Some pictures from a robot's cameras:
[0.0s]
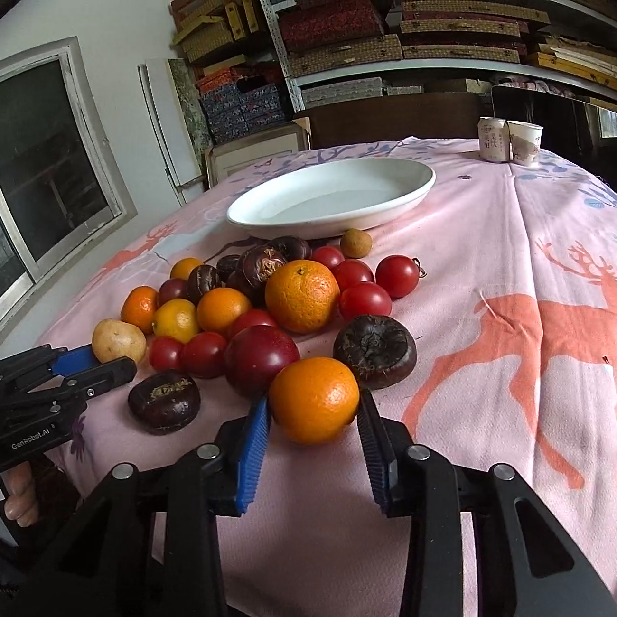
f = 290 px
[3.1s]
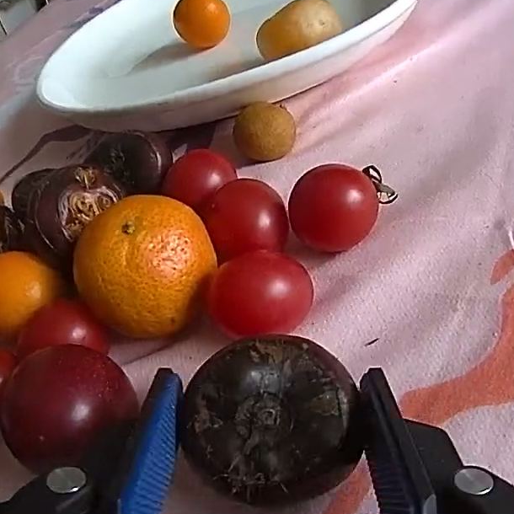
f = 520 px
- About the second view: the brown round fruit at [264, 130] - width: 1 in
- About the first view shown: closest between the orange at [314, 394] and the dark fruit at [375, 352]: the orange
